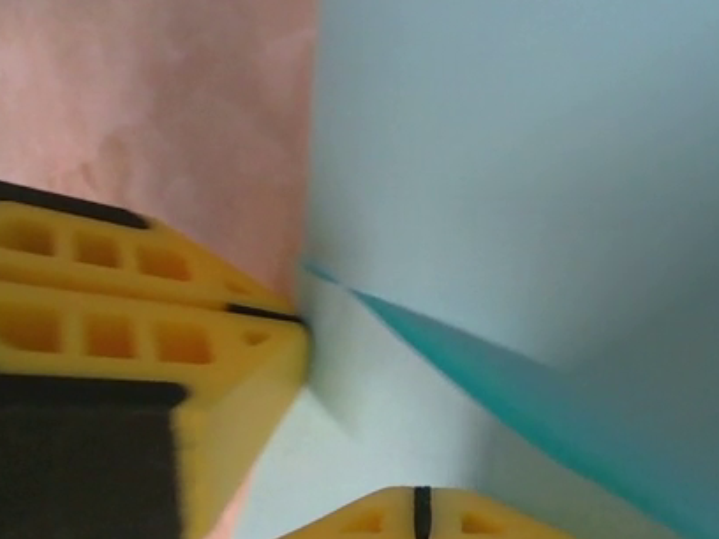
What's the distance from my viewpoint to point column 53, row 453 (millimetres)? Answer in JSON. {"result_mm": 98}
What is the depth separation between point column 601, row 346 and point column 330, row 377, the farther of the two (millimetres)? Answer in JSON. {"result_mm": 49}
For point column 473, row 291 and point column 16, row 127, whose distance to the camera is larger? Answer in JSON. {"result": "point column 16, row 127"}
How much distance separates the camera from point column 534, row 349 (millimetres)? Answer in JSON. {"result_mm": 97}
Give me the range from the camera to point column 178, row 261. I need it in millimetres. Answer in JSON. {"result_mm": 137}
